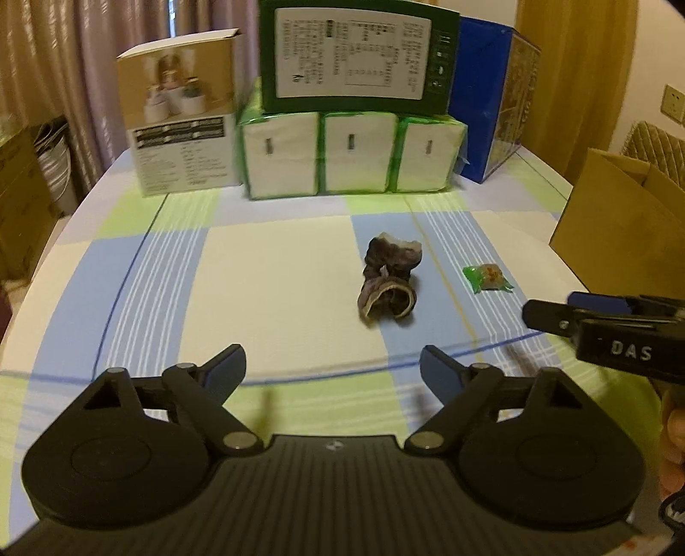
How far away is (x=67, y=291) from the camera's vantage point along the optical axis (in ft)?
0.756

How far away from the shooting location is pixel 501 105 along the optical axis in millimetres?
328

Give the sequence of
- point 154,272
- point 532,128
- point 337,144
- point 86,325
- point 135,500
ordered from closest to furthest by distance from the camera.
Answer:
point 135,500, point 86,325, point 154,272, point 337,144, point 532,128

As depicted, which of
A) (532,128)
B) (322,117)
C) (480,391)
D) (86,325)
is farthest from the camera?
(532,128)

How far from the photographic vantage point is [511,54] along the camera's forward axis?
28.1cm

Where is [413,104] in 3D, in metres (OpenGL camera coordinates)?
(0.085, 0.178, -0.300)

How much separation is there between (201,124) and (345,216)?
189mm

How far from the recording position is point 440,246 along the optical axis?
0.300 m

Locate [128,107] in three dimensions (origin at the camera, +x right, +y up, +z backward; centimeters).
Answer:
(-22.5, 18.0, -26.3)

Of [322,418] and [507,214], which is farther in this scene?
[507,214]

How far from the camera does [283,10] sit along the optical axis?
21.2 centimetres

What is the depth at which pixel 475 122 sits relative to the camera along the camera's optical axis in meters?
0.360

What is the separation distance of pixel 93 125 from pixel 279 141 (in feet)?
4.230

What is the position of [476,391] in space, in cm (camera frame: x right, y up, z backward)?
(4.0, -3.4, -8.0)

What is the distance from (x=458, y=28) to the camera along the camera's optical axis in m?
0.240

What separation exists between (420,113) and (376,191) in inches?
4.14

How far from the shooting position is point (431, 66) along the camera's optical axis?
27.1 centimetres

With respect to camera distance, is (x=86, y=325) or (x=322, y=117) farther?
(x=322, y=117)

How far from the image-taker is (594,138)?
24.93 inches

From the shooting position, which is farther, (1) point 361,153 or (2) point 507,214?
(2) point 507,214

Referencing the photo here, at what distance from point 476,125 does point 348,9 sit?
0.230 meters

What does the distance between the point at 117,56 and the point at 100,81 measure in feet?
0.415

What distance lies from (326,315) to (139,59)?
1.045 feet
